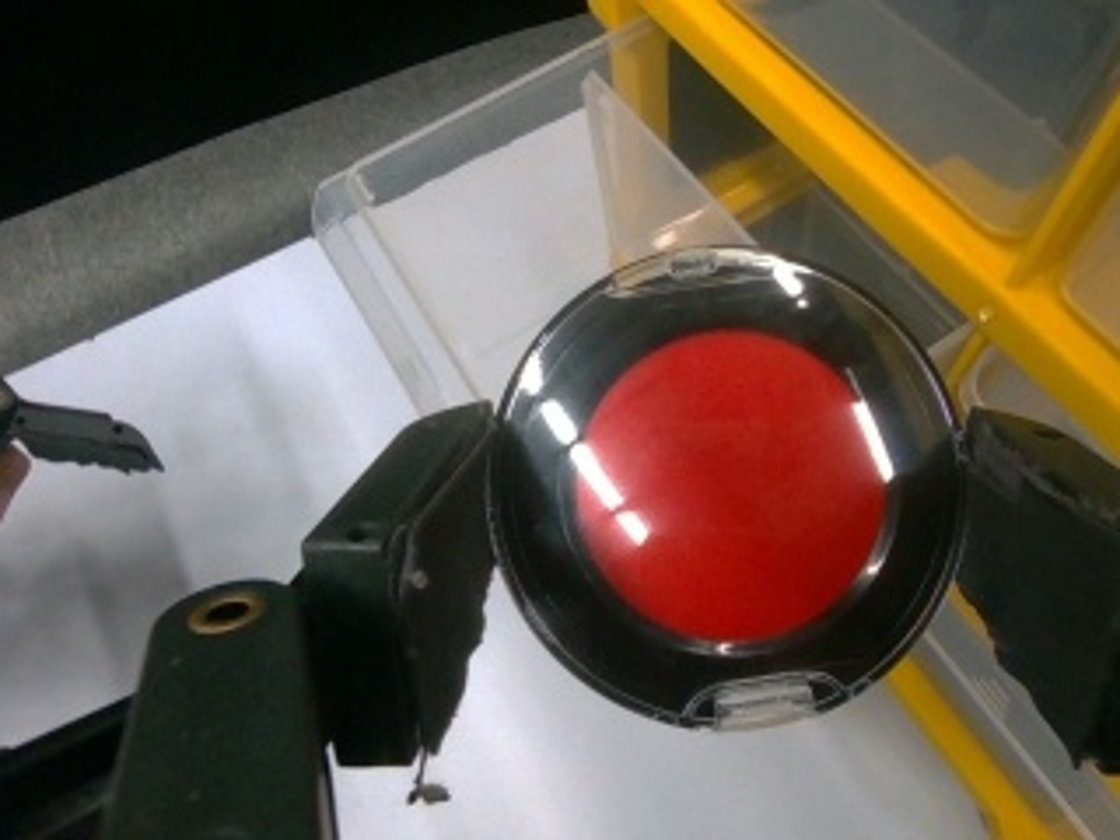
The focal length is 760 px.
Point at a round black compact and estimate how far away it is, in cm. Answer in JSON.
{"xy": [733, 509], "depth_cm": 8.4}
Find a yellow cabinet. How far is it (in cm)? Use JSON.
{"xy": [964, 229], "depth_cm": 14.3}
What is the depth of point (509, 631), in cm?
32.5
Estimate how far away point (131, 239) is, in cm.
122.0
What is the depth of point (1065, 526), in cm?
7.2
